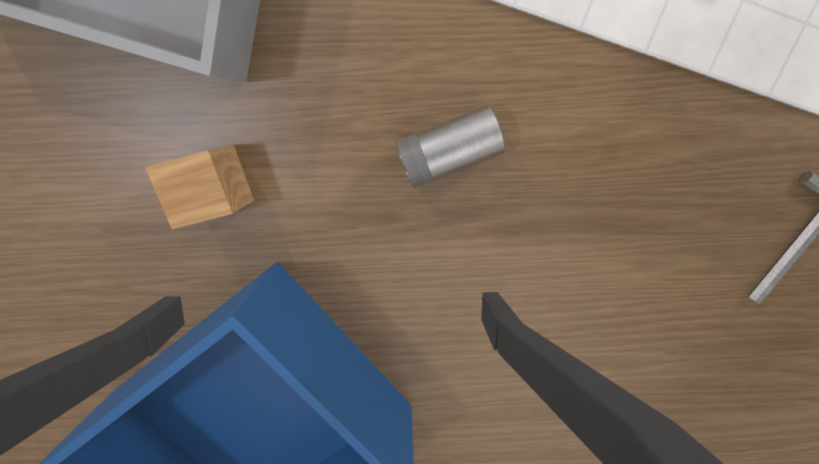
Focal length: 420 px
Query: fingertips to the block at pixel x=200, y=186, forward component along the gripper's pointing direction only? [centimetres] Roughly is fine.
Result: 8 cm.
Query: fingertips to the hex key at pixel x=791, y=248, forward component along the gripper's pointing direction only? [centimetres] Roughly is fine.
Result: 10 cm.
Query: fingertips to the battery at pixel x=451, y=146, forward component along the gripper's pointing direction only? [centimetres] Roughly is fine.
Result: 8 cm.
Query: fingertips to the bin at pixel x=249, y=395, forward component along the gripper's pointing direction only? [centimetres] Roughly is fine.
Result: 11 cm.
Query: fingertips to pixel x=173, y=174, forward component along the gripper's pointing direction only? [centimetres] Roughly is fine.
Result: 8 cm.
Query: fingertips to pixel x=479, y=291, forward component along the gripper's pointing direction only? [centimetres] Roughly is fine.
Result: 11 cm.
